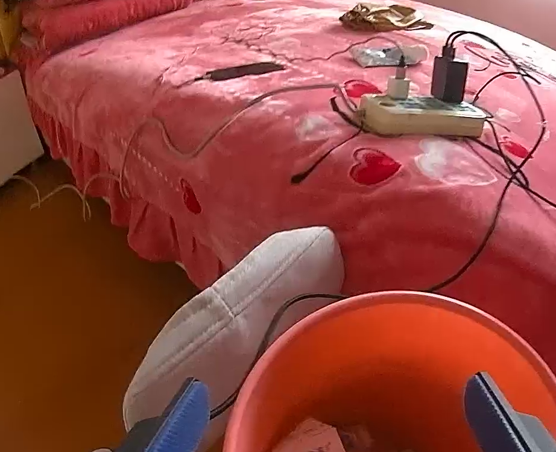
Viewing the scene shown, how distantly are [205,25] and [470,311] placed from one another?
1146mm

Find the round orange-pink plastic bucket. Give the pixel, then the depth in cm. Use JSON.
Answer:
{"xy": [534, 364], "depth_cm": 18.0}

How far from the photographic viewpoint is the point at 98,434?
582mm

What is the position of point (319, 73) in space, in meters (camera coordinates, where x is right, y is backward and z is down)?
(0.065, -0.624, -0.275)

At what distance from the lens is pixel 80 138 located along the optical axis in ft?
2.532

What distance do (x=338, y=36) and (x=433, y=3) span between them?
7.188 ft

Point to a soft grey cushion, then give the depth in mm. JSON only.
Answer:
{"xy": [245, 321], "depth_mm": 269}

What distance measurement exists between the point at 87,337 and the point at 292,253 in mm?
667

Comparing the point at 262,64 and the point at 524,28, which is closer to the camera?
the point at 262,64

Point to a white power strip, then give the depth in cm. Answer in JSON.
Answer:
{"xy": [423, 115], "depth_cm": 43.1}

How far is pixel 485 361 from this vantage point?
8.31 inches

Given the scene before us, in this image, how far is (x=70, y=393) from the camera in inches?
25.44

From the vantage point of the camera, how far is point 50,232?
1024 millimetres

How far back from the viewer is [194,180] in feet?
1.678

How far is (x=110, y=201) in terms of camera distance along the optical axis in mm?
755

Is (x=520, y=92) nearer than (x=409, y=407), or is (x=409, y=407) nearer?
(x=409, y=407)

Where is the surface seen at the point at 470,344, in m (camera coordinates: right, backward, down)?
(0.129, -0.215, 0.078)

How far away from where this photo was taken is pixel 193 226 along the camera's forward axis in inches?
22.71

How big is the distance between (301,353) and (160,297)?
0.673 m

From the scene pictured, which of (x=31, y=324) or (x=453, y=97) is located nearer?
(x=453, y=97)
